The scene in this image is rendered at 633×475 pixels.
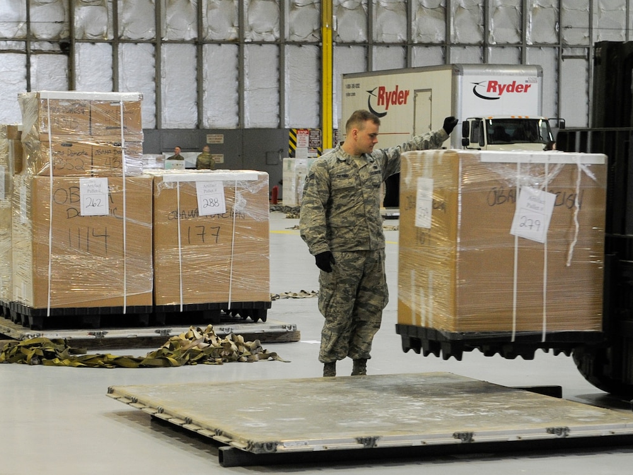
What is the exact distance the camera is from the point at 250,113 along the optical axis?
32709 mm

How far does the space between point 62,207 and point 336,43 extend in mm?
25003

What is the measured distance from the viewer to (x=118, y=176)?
8.83 meters

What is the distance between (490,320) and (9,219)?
4355mm

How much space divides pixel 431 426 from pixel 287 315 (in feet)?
18.4

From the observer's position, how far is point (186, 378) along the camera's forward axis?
774 cm

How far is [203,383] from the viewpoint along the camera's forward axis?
659cm

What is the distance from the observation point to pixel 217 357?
27.7 ft

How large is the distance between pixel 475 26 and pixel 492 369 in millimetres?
26676

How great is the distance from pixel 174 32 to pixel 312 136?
13.9 ft

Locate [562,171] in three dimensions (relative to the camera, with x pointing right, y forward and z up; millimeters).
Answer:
(1165, 6217, 311)

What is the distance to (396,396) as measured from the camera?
622 centimetres

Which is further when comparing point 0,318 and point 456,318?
point 0,318

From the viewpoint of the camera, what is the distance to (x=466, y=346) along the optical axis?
611 centimetres

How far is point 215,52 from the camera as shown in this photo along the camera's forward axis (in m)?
32.1

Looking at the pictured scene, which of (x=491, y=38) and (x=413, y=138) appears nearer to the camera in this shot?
(x=413, y=138)

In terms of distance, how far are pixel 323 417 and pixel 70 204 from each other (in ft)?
11.8

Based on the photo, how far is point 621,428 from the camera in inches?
221

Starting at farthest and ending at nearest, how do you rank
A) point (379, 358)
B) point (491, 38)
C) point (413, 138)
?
point (491, 38) > point (379, 358) > point (413, 138)

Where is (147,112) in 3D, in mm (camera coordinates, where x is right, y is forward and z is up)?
(-4162, 31888, 3081)

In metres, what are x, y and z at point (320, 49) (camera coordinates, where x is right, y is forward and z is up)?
(0.10, 32.94, 4.76)

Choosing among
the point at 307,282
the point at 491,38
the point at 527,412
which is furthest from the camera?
the point at 491,38
